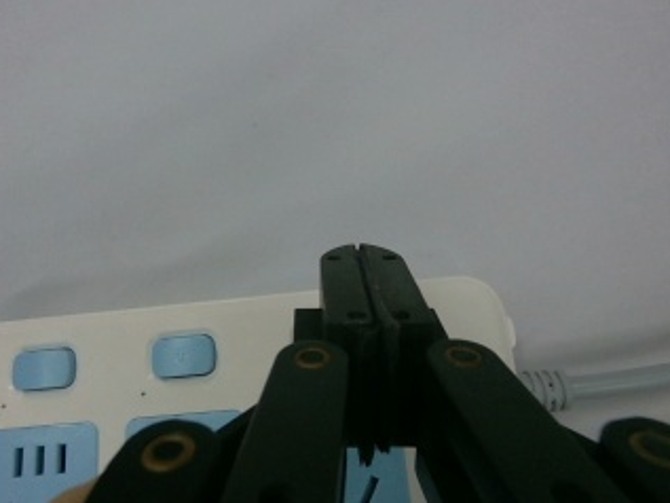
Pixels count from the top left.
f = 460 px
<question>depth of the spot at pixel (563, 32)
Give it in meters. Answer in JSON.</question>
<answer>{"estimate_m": 0.187}</answer>
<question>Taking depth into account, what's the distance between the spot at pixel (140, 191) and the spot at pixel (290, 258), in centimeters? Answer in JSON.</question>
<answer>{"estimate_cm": 6.6}</answer>
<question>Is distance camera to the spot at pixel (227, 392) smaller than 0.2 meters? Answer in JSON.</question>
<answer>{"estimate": true}</answer>
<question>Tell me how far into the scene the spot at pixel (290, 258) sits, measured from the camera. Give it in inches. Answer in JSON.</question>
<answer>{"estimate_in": 6.6}</answer>
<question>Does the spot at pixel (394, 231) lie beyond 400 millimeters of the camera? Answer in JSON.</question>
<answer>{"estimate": false}</answer>
